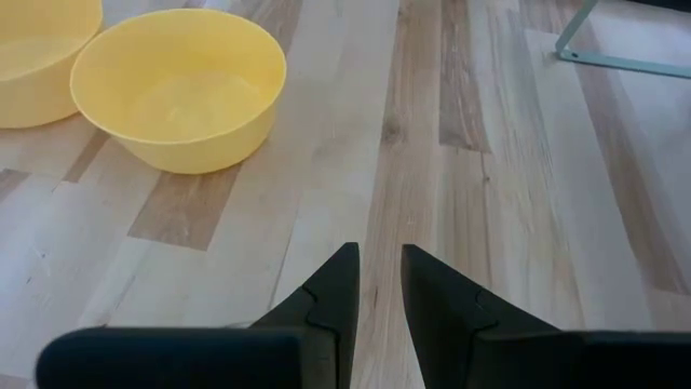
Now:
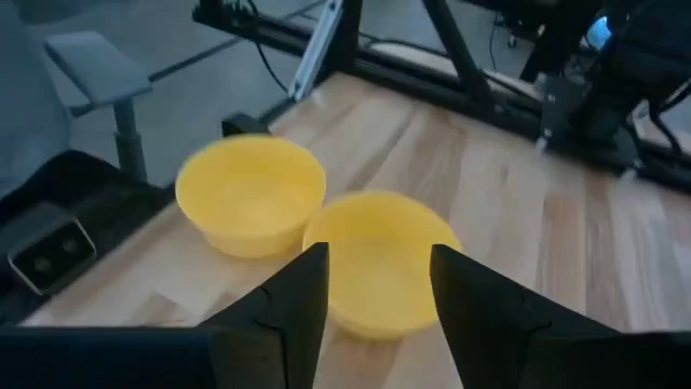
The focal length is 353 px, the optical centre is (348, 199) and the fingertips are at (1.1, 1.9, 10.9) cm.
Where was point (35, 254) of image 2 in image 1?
out of view
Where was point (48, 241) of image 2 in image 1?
out of view
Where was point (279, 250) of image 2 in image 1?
[61, 115]
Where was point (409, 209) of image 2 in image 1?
[217, 20]
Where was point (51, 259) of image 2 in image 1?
out of view
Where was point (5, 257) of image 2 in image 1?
out of view
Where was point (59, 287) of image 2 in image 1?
out of view
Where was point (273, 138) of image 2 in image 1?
out of view
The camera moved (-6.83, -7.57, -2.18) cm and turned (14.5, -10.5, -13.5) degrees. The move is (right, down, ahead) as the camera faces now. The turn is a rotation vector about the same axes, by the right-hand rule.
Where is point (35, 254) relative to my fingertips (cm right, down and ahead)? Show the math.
Match in image 1: out of view, so can't triangulate
Depth: about 22.3 cm
Right of the camera: about -20.1 cm
Down from the camera: about 3.5 cm
Offset = (right, down, depth) - fingertips = (-20.1, 3.5, 22.3) - (1.1, 1.9, 10.9) = (-21.2, 1.6, 11.4) cm
Would the fingertips close on that exact spot? no
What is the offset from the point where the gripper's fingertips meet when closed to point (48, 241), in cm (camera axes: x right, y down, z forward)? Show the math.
Match in image 1: out of view, so can't triangulate
Depth: about 22.7 cm
Right of the camera: about -19.6 cm
Down from the camera: about 2.8 cm
Offset = (right, down, depth) - fingertips = (-19.6, 2.8, 22.7) - (1.1, 1.9, 10.9) = (-20.7, 0.9, 11.8) cm
Would the fingertips close on that exact spot? no
